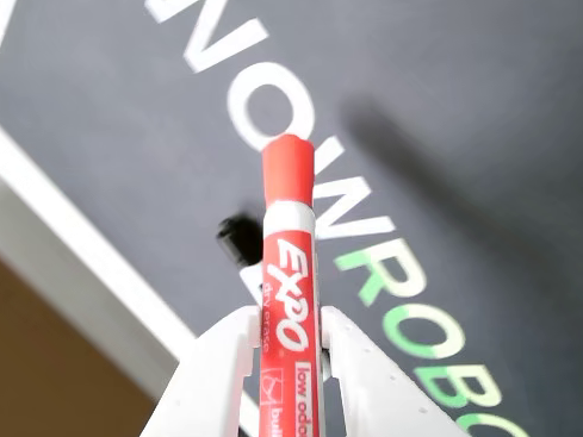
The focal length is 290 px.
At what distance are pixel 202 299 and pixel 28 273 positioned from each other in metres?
0.305

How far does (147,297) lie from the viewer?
0.327 m

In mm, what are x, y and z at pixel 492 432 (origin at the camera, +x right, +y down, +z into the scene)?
(142, 152, 196)

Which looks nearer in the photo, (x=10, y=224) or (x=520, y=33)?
(x=520, y=33)

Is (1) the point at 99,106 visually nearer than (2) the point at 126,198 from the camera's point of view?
Yes

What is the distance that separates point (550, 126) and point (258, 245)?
151 mm

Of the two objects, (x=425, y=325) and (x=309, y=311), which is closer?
(x=309, y=311)

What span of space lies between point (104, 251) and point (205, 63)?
9.98 inches

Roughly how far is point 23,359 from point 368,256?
1.546 ft

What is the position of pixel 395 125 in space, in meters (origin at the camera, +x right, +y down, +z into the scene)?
(0.044, -0.039, 0.129)

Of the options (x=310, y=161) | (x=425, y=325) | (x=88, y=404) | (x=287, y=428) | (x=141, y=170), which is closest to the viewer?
(x=287, y=428)

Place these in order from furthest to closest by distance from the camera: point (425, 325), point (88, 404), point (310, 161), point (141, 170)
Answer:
point (88, 404) → point (141, 170) → point (425, 325) → point (310, 161)

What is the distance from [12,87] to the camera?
0.234 m

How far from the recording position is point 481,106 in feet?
0.367

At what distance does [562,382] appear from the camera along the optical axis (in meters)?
0.153

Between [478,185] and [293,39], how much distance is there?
98 millimetres

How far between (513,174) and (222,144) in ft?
0.464

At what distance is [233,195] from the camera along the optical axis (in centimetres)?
19.2

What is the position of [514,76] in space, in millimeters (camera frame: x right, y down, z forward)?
(75, -47, 104)

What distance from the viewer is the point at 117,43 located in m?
0.169

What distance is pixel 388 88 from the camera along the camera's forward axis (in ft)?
0.405

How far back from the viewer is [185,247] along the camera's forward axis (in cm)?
24.6

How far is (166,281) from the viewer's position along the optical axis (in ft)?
0.968
